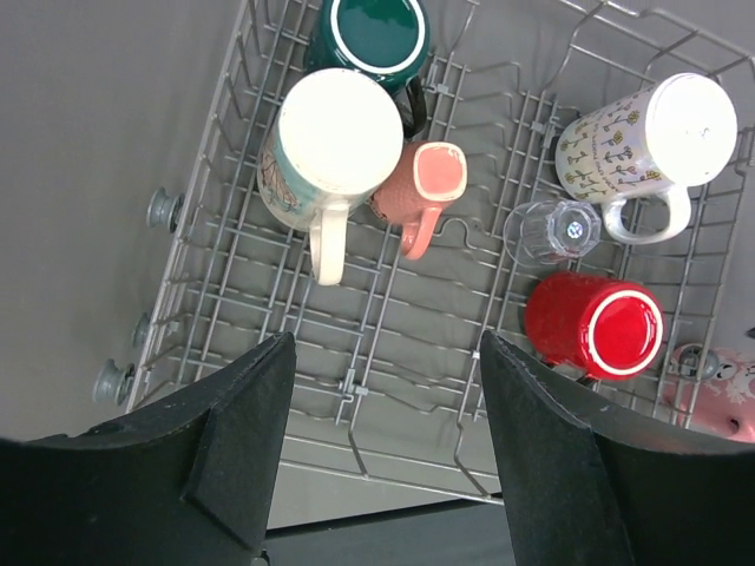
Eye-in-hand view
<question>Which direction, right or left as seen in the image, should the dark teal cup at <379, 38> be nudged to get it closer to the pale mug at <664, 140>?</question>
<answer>right</answer>
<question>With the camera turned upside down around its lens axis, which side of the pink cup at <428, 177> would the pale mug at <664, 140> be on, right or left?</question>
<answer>left</answer>
